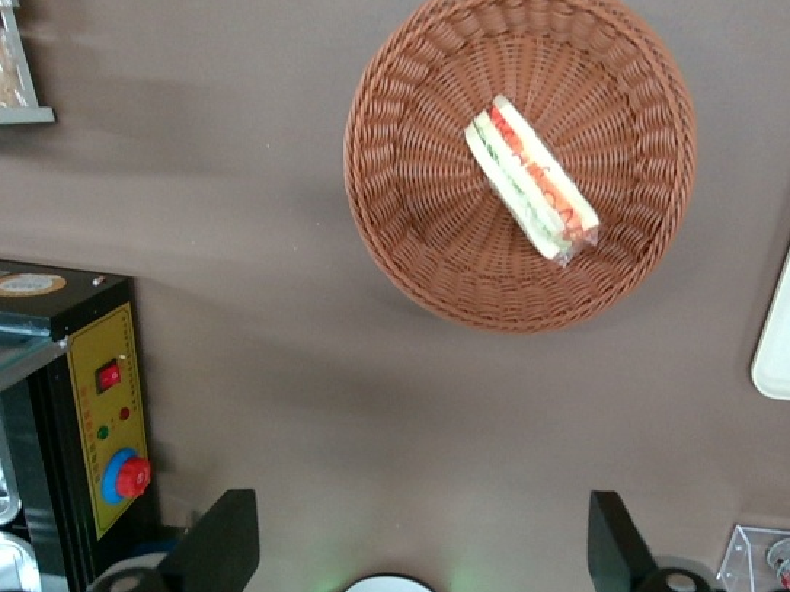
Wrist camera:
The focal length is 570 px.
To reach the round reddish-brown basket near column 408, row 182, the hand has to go left.
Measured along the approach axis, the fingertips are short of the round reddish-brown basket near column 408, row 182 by 38.2cm.
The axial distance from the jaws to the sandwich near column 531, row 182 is 29.8cm.
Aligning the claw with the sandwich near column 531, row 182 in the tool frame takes 6.2cm to the right and 11.1cm up.
